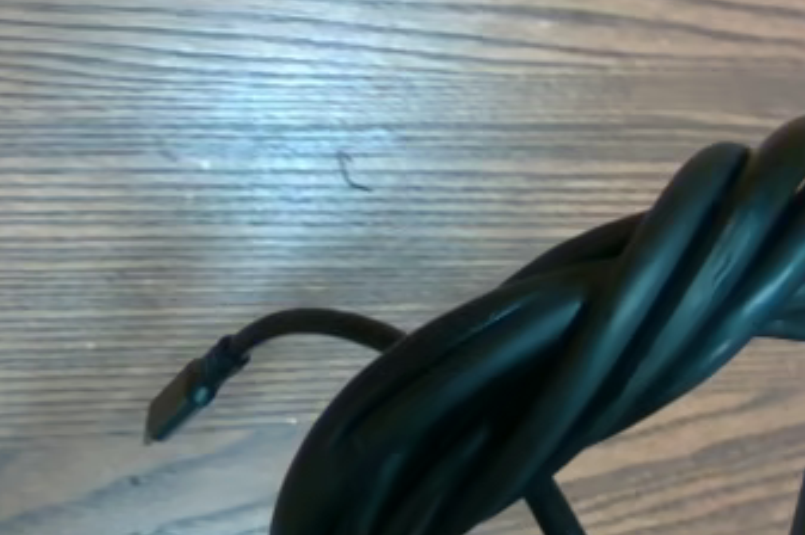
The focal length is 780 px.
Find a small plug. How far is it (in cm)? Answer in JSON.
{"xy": [204, 373], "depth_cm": 22.8}
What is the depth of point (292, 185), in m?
0.229
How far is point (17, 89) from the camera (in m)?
0.212
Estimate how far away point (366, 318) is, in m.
0.236
